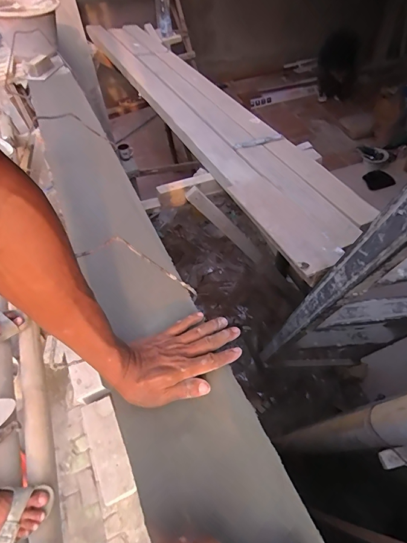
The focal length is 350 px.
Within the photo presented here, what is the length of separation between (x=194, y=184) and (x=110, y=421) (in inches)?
60.56

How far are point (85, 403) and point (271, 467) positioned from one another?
6.875 feet

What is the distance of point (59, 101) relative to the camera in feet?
3.16

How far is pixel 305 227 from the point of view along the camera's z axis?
1.04 meters

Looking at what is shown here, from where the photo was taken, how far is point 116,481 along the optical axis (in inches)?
74.76

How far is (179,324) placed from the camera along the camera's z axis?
0.47 m

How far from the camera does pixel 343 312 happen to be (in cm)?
106.3

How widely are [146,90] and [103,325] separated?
159.3 cm

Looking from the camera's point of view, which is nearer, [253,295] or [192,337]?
[192,337]

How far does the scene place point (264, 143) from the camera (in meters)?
1.34

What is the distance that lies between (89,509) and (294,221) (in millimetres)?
1928

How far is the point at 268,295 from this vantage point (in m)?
2.12

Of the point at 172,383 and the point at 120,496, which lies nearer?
the point at 172,383

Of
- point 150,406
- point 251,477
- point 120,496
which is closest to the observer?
point 251,477

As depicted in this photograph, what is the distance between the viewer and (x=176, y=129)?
1490 millimetres

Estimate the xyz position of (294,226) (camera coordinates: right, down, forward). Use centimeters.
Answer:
(27.3, -13.5, 103.7)

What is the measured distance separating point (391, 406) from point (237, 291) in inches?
60.86

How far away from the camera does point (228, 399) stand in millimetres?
423

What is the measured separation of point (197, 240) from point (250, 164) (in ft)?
4.66

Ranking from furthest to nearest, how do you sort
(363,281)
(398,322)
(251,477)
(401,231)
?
(398,322) > (363,281) > (401,231) > (251,477)

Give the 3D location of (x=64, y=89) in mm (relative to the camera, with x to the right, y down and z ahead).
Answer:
(-399, -522, 990)

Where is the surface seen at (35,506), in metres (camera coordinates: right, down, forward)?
(-0.369, 0.515, 0.759)
